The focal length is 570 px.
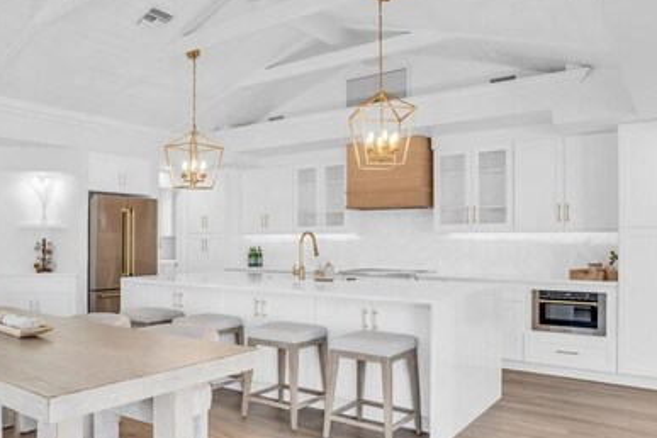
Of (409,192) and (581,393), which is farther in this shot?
(409,192)

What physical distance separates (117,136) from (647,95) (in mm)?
5276

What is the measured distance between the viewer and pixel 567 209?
5.78 meters

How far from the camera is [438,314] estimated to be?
11.1 ft

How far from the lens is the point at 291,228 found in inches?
300

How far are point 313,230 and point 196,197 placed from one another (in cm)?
209

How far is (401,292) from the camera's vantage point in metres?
3.69

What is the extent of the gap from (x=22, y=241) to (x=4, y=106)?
152cm

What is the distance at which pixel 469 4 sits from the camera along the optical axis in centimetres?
405

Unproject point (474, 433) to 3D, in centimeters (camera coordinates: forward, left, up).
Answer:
(368, -91, -136)

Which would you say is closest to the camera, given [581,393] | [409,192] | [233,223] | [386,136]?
[386,136]

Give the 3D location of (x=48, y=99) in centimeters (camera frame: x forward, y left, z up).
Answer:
(558, 290, 124)

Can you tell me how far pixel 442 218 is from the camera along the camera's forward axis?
253 inches

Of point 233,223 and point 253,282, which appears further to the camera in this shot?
point 233,223

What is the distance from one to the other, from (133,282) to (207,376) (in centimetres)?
301

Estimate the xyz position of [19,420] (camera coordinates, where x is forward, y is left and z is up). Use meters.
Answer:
(3.21, 1.90, -1.24)

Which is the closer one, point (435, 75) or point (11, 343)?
point (11, 343)

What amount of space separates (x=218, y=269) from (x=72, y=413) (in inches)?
260

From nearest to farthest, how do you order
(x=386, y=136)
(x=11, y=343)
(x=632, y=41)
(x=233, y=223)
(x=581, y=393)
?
(x=11, y=343)
(x=632, y=41)
(x=386, y=136)
(x=581, y=393)
(x=233, y=223)

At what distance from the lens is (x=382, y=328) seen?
12.3 ft

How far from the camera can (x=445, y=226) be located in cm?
640

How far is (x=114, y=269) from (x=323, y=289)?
11.2 ft

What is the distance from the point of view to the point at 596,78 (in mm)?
5232
